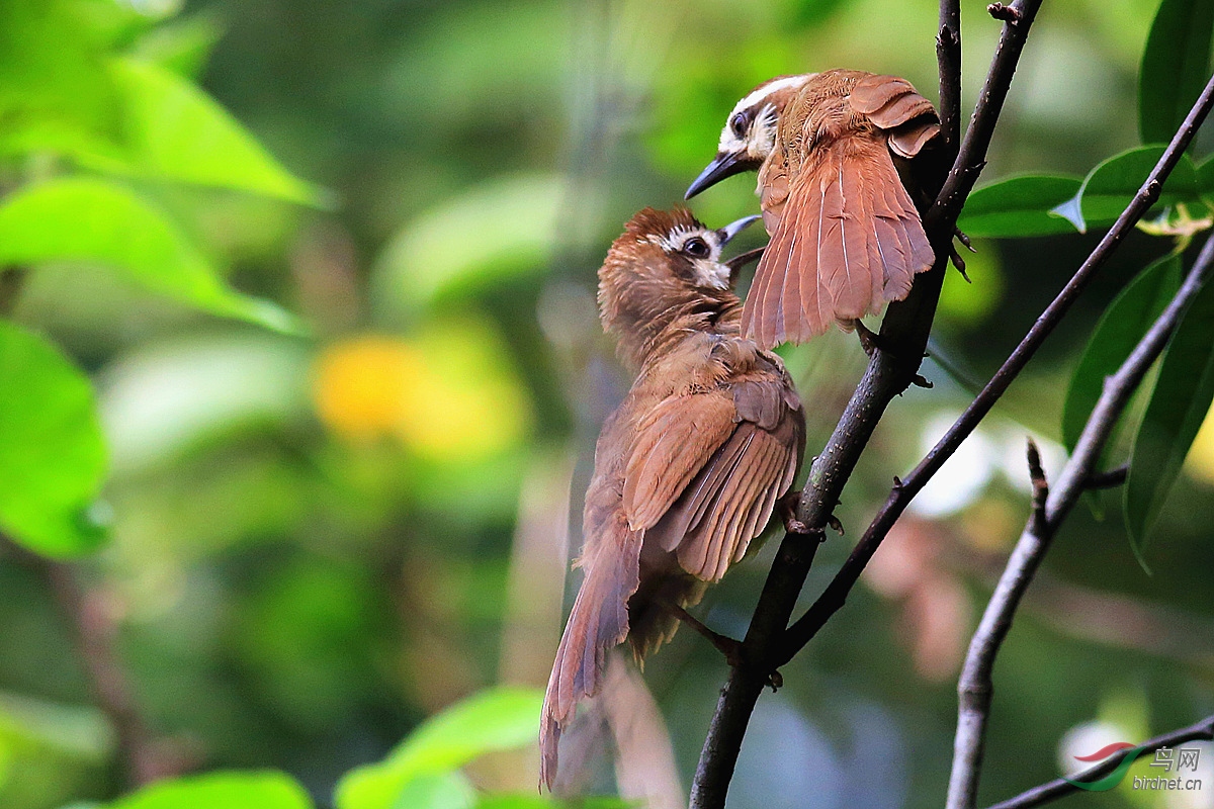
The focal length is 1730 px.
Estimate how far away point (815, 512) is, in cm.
39.0
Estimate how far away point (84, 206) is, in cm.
59.2
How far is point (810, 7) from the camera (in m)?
0.743
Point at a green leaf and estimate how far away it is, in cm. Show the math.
Position in the image: (194, 136)
Opposite edges: (109, 71), (321, 204)
Size in the image = sqrt((321 - 109)^2 + (204 - 71)^2) = 250 px
Real size ≈ 9.0 cm
Depth = focal length * real size / size in the image = 1730 * 9.0 / 250 = 62.3 cm
